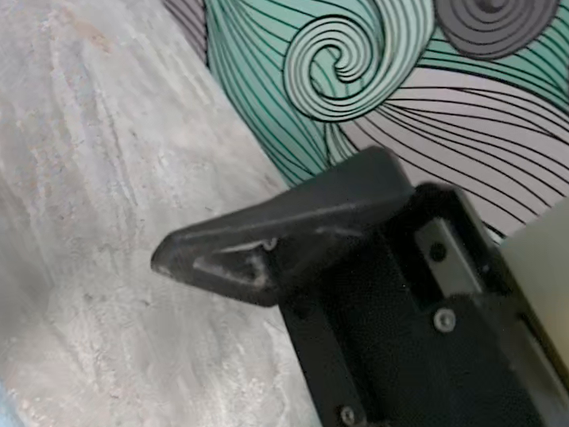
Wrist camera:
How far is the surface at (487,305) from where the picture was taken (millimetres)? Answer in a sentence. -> The distance from the camera to the surface at (487,305) is 177 mm.
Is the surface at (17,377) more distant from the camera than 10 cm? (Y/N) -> Y
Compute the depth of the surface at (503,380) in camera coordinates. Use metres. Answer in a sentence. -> The surface at (503,380) lies at roughly 0.168 m from the camera.
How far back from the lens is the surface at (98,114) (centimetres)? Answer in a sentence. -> The z-distance from the camera to the surface at (98,114) is 43.6 cm.
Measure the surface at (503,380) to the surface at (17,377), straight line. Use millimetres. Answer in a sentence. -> A string stretched from the surface at (503,380) to the surface at (17,377) would measure 231 mm.
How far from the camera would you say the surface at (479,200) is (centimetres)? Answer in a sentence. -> In this image, the depth of the surface at (479,200) is roughly 72.9 cm.
